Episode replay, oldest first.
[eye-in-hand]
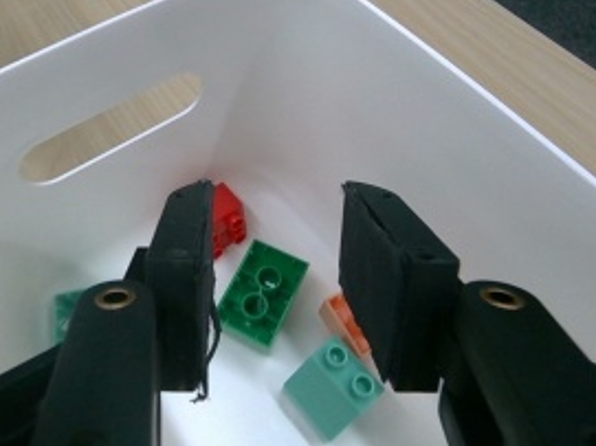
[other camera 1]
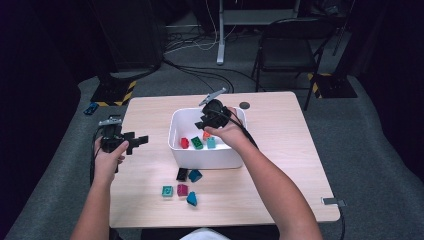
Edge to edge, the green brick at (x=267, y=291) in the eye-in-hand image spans 0.031 meters.
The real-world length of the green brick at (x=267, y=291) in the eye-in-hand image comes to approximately 0.046 meters.
